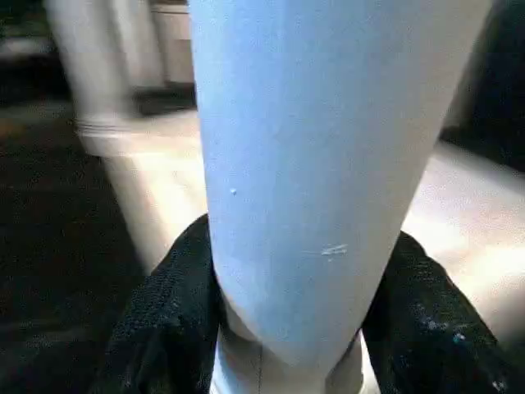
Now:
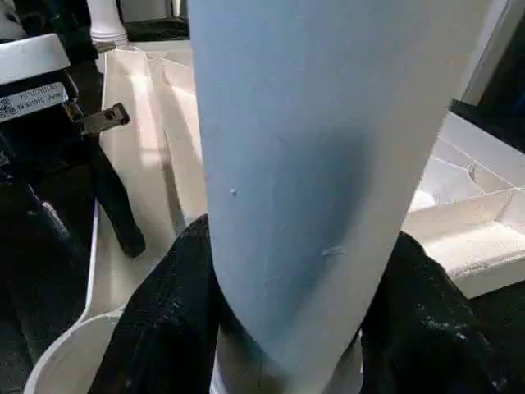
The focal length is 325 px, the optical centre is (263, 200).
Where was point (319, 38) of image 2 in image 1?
out of view
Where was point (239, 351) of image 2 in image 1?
on the gripper
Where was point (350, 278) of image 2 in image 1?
on the gripper
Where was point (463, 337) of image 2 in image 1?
on the gripper
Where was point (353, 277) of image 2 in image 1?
on the gripper
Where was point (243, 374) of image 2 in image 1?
on the gripper
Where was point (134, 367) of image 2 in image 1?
on the gripper
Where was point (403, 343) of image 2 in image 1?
on the gripper
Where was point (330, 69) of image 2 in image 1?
out of view
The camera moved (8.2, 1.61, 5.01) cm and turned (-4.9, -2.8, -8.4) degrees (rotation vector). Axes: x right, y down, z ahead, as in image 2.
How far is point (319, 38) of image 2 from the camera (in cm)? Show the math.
Same point in image 1: out of view, so can't triangulate
Depth by eye ≈ 3.9 cm
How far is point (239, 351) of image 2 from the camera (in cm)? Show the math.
Same point in image 1: it moves with the camera, so can't triangulate
Depth by eye ≈ 7.6 cm
